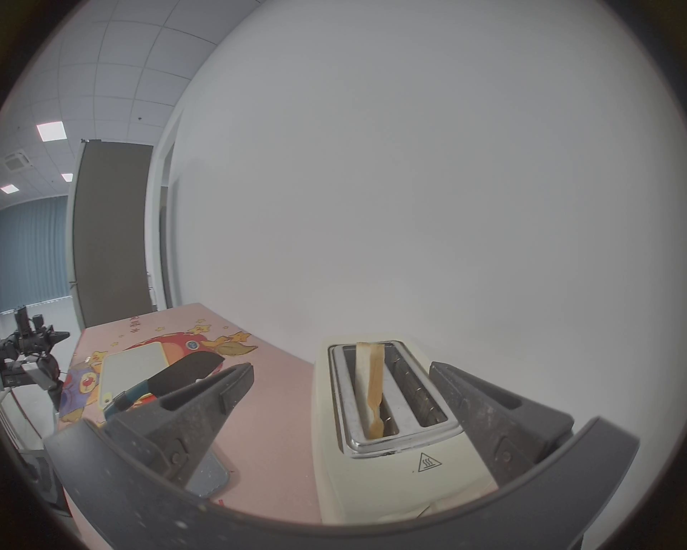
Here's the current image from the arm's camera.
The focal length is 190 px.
Estimate how far from the lens the point at (x=430, y=129) is. Tell me briefly.
=> The depth of the point at (x=430, y=129) is 0.232 meters.
The point at (x=322, y=402) from the point at (x=430, y=129), distance? Tell me briefly.
=> The real-world distance between the point at (x=322, y=402) and the point at (x=430, y=129) is approximately 0.382 meters.
Estimate the camera's range to the point at (x=376, y=241). Tell me briefly.
=> The z-distance from the camera to the point at (x=376, y=241) is 0.304 meters.
is the point at (x=430, y=210) nearer to camera compared to the point at (x=245, y=188)
Yes or no?
=> Yes.
distance from the point at (x=337, y=215) to the point at (x=245, y=188)? Tell me briefly.
=> A string stretched from the point at (x=337, y=215) to the point at (x=245, y=188) would measure 0.346 meters.
What's the range from the camera to the point at (x=336, y=265)? Tell me briefly.
=> In this image, the depth of the point at (x=336, y=265) is roughly 0.351 meters.
Camera distance of the point at (x=337, y=215)? Tell me briefly.
=> The distance between the lens and the point at (x=337, y=215) is 0.337 meters.
